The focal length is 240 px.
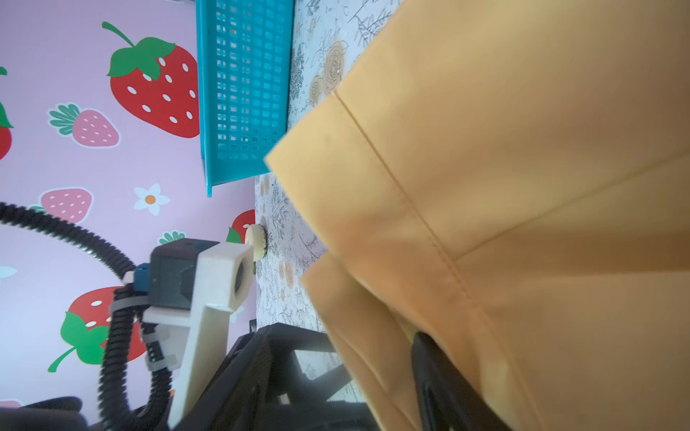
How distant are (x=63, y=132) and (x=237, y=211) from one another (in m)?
0.337

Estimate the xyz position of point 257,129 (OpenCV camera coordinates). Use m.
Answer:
(-0.110, -0.100, 0.320)

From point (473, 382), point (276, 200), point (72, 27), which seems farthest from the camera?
point (72, 27)

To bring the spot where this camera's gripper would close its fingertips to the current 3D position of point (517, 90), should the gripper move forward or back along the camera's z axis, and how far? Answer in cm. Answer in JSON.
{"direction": "back", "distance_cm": 2.5}

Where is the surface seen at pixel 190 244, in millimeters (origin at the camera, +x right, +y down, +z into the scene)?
(-86, 19, 139)

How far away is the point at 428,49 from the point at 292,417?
0.155m

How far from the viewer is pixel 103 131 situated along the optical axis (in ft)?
1.583

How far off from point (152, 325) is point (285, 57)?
30.9cm

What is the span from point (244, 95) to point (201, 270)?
0.238 meters

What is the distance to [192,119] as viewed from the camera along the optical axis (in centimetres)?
55.0

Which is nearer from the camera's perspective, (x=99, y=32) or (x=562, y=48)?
(x=562, y=48)

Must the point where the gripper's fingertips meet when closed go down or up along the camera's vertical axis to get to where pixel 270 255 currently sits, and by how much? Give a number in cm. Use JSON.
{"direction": "down", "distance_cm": 3.2}

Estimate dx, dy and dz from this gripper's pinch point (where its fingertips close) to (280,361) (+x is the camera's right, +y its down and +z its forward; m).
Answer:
(-0.043, 0.054, 0.084)

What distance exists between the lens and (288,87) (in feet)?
1.111

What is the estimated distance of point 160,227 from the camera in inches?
21.40

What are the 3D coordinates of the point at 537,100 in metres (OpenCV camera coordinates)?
(0.056, -0.029, 0.068)

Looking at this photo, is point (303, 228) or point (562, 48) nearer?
point (562, 48)

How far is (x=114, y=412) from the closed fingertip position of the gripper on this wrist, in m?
0.117

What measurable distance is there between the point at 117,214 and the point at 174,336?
1.728ft

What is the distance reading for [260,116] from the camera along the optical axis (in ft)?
1.036

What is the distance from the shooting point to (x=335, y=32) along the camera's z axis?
0.224 meters

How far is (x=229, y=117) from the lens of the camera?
290 millimetres

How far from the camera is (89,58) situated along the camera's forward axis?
1.514 feet

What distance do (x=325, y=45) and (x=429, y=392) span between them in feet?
0.892

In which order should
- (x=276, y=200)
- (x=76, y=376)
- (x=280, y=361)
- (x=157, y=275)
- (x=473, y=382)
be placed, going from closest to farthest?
1. (x=473, y=382)
2. (x=157, y=275)
3. (x=280, y=361)
4. (x=276, y=200)
5. (x=76, y=376)

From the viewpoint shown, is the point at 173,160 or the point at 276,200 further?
the point at 173,160

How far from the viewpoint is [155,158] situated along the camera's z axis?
1.723 ft
